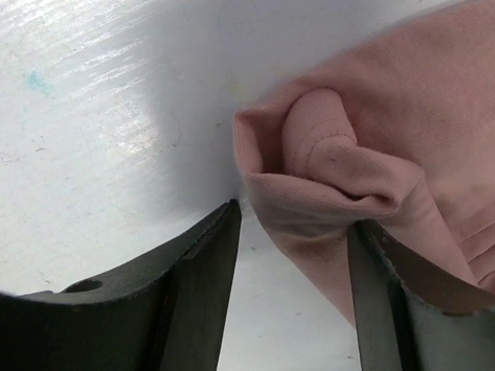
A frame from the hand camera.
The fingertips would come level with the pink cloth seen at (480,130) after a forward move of 0.02 meters.
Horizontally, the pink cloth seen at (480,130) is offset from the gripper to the right.
